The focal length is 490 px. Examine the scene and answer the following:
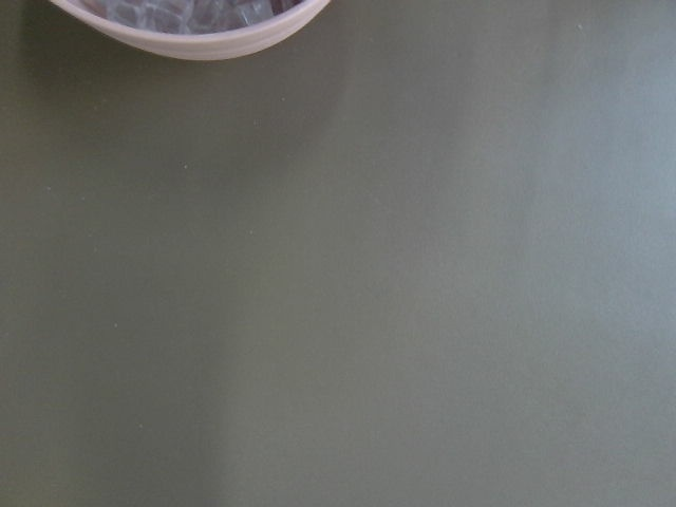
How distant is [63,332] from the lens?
0.303m

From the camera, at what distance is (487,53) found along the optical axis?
1.077 feet

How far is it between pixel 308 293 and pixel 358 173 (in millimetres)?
85

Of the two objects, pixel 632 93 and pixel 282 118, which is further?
pixel 632 93

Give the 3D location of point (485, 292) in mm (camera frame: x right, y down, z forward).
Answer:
(99, 27, 330)

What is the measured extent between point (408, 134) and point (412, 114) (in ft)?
0.045

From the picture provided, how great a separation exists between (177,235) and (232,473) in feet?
0.516

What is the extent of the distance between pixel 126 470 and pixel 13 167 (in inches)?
7.92

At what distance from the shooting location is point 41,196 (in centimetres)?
30.1

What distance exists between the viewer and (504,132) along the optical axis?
1.083 feet

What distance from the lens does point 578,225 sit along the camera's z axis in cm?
33.6

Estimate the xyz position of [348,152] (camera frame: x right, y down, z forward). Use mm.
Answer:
(6, -65, 320)

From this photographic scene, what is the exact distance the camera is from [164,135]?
0.308 m

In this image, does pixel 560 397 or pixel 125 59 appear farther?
pixel 560 397

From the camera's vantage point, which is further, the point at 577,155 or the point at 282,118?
the point at 577,155

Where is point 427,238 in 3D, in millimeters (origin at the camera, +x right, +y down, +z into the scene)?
(59, -9, 326)

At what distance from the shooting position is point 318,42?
316 millimetres

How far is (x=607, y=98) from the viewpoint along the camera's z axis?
0.337m

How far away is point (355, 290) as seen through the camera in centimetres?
32.1

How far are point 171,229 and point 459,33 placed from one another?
0.752 feet

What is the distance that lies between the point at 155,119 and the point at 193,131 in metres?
0.024
